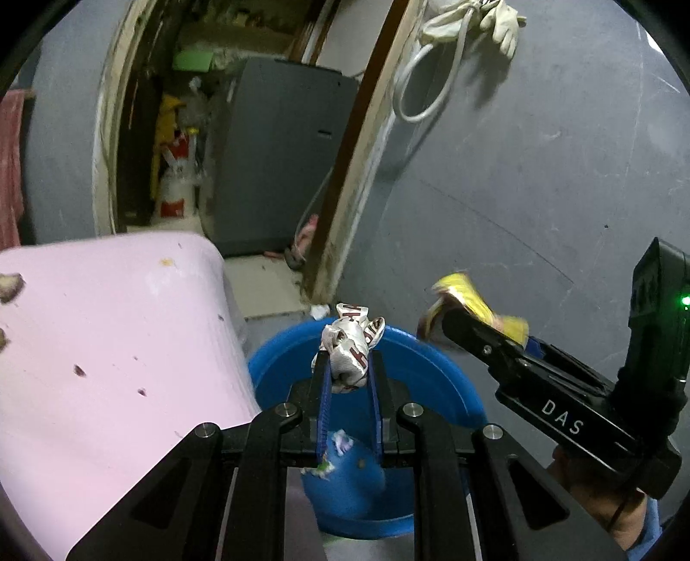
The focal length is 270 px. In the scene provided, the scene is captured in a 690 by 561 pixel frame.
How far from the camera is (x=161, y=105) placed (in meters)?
0.832

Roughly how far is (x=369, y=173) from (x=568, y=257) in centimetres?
58.5

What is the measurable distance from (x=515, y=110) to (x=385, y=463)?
0.719m

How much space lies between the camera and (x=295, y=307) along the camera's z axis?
3.231ft

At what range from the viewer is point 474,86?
1.615ft

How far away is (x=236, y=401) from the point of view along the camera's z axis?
0.124 m

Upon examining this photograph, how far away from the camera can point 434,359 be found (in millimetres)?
331

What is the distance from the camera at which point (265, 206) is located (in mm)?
1018

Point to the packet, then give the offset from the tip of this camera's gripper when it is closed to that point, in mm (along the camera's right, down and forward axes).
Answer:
(466,297), offset (75, -30, 23)

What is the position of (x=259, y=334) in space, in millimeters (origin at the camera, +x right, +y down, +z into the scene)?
(-287, 143, 831)

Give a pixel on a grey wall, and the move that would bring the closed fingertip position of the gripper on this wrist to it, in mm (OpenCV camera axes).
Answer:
(539, 172), offset (424, -294, 294)

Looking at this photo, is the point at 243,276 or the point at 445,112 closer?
the point at 445,112

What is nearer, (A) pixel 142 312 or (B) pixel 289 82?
(A) pixel 142 312

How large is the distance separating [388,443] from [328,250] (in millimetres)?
850

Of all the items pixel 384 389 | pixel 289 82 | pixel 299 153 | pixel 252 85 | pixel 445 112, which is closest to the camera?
pixel 384 389

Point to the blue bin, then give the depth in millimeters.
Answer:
[436, 375], 327 millimeters

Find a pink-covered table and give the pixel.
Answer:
[108,328]

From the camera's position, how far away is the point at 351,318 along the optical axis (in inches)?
5.67

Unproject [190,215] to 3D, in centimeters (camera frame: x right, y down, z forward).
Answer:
(-89.9, -43.0, 129.0)

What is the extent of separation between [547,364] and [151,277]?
27.3cm

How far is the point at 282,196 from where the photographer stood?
1033mm
